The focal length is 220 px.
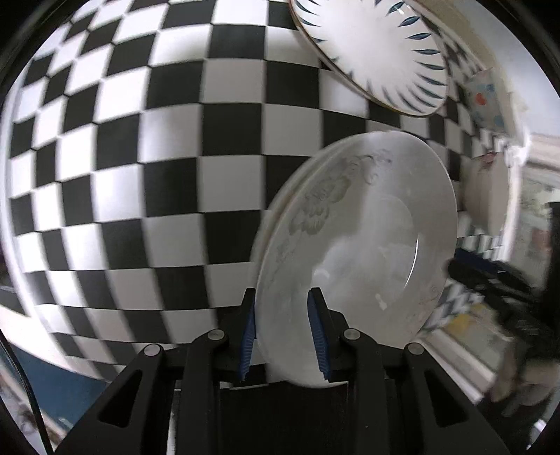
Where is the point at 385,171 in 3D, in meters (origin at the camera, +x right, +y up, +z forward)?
(0.070, 0.044, 0.126)

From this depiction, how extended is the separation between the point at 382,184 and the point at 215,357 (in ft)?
0.45

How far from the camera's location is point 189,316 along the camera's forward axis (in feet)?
0.51

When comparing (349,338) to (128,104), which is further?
(128,104)

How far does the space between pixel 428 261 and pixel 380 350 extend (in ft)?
0.43

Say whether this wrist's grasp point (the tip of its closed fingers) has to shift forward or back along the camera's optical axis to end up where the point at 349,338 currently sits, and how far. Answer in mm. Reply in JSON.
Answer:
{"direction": "back", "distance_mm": 60}

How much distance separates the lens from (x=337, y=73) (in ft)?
0.42

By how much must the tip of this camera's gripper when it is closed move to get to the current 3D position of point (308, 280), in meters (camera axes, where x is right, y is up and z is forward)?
(0.018, 0.008, 0.000)

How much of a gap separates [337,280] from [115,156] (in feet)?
0.59

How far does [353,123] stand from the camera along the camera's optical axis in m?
0.15

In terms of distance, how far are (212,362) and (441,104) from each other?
0.953 ft

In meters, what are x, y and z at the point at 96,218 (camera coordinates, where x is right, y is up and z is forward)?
(-0.136, 0.014, 0.115)

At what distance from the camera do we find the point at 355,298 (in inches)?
5.72

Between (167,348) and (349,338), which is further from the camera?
(167,348)

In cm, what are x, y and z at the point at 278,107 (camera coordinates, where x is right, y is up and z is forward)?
(-0.2, 9.1, 13.0)

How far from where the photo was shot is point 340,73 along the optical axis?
12.6 centimetres

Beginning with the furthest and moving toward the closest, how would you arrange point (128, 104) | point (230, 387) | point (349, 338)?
point (230, 387) → point (128, 104) → point (349, 338)

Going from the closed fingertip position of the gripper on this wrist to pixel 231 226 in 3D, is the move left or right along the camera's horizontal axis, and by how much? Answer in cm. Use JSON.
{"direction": "left", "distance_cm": 3.4}

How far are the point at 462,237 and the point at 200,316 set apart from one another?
0.36m

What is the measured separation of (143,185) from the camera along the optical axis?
0.12m

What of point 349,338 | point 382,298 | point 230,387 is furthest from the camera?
point 230,387

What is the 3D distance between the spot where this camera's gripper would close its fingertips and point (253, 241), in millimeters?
44

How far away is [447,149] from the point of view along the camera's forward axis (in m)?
0.18

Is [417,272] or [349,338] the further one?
[417,272]

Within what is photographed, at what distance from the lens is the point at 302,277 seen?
0.13 meters

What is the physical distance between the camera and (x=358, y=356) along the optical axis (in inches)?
2.39

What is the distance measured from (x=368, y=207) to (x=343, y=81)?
0.350 feet
